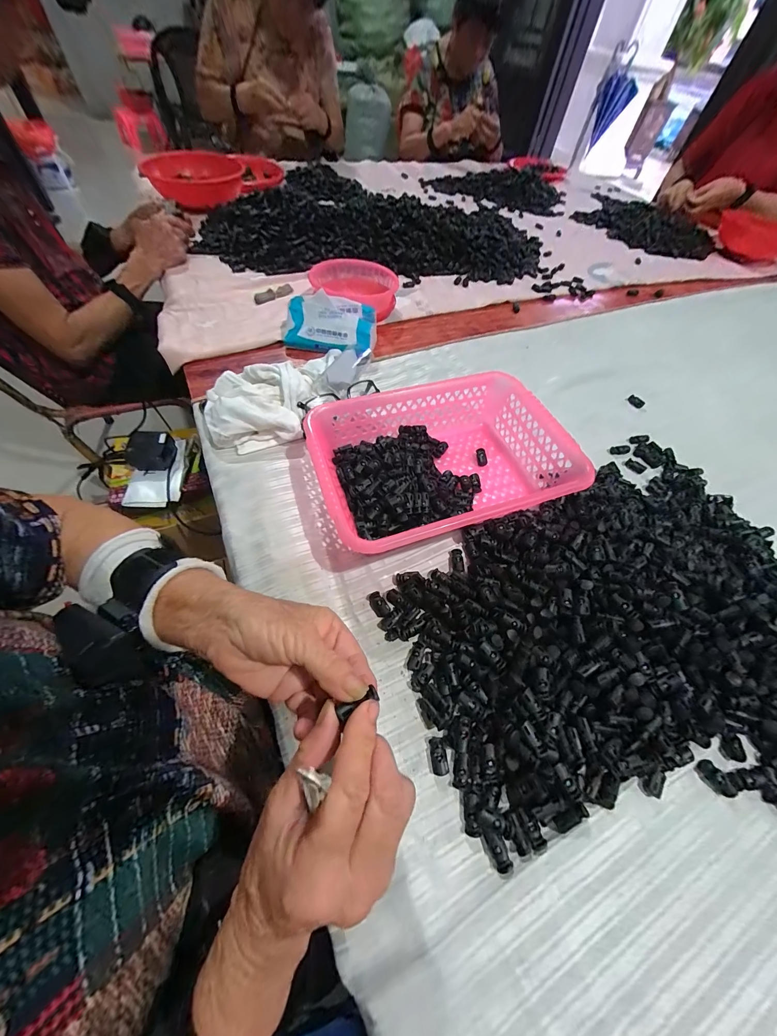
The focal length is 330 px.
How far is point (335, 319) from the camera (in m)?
0.534
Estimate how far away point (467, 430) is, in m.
0.372
